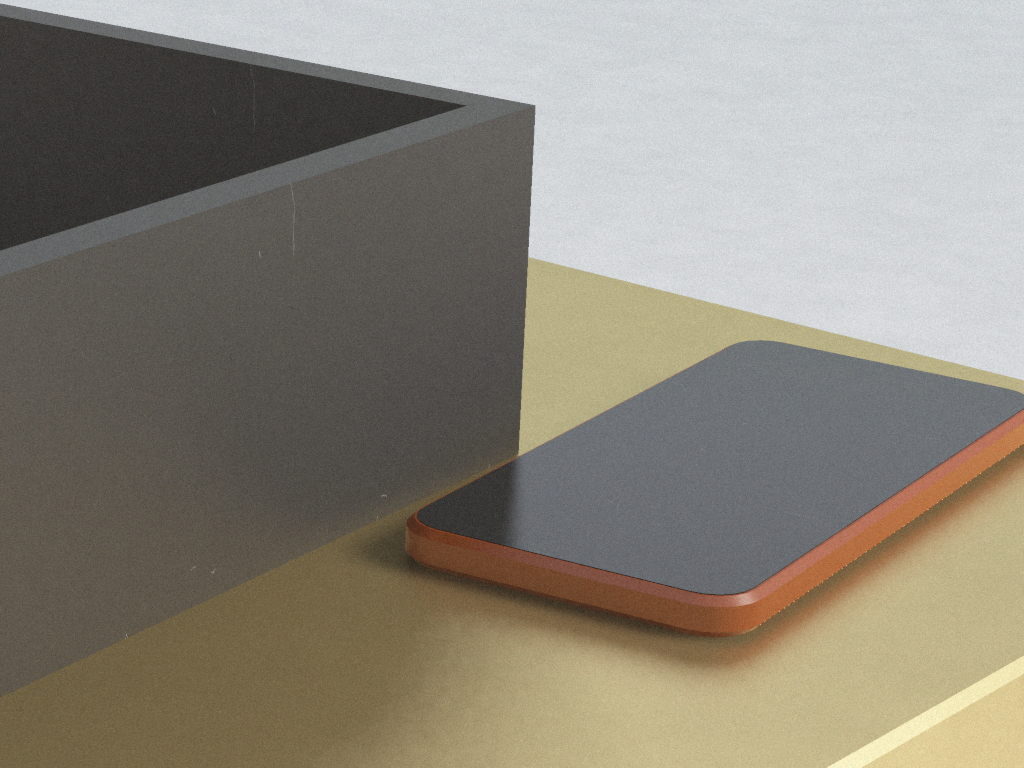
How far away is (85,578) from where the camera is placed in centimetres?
60.6

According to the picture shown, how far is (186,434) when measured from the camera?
0.623 meters

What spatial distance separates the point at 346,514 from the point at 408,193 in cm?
6.4

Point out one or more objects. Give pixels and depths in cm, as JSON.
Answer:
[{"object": "phone", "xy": [722, 487], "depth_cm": 68.7}]

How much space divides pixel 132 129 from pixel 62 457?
0.558 feet

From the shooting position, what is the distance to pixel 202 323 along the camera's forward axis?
0.620m

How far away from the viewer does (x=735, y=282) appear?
11.872 feet

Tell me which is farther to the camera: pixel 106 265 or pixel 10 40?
pixel 10 40

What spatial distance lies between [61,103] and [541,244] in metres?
2.971

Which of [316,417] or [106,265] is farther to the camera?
[316,417]

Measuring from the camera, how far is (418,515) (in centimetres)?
66.3

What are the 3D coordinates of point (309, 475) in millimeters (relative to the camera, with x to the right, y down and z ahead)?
(-39, 17, 660)

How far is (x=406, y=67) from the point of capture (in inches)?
177.82

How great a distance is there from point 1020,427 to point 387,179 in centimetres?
16.1

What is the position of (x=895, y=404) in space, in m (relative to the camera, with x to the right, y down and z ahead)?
(0.082, 0.004, 0.743)

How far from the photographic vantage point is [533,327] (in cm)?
81.4

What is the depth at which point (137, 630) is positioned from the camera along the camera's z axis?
62.2 centimetres

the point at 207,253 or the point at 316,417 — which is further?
the point at 316,417
